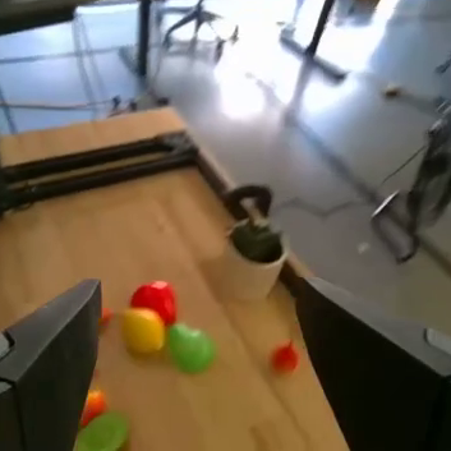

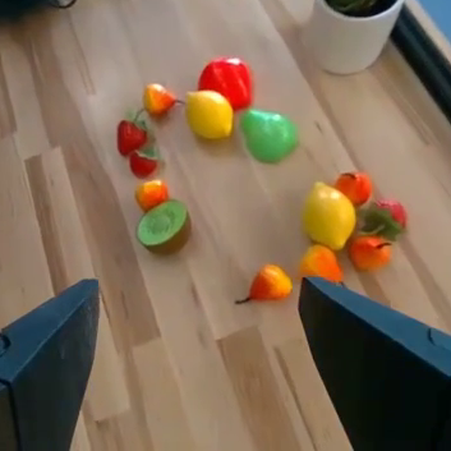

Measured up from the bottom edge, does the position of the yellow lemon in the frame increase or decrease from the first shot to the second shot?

Increase

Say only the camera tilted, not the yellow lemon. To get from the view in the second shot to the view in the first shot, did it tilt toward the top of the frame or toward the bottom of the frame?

Toward the top of the frame

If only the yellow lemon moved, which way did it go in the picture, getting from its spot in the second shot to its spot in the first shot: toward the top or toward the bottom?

Toward the bottom

